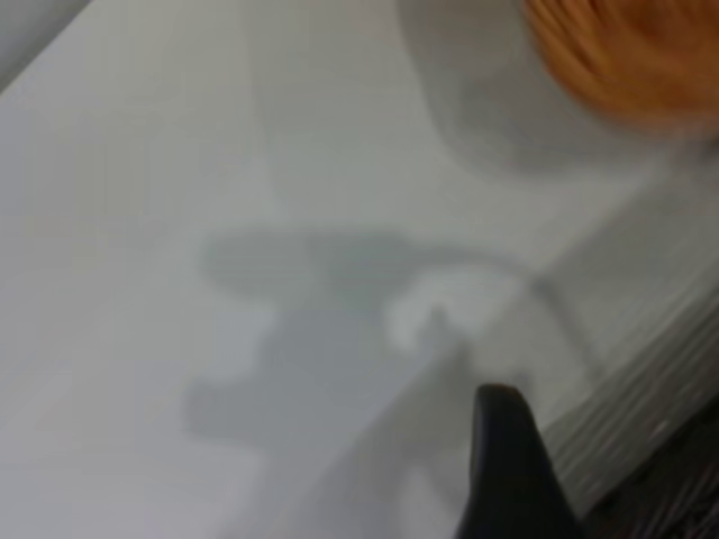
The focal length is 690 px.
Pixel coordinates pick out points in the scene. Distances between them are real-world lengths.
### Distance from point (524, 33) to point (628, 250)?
About 11.6 centimeters

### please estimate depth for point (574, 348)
About 32.4 centimeters

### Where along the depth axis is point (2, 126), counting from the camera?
About 32.6 centimeters

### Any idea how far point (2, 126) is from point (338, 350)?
About 18.9 centimeters

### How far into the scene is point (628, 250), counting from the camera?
About 32.7 centimeters

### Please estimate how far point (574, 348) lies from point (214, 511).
About 18.2 centimeters

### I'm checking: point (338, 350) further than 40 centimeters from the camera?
No

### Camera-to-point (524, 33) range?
About 33.4 centimeters

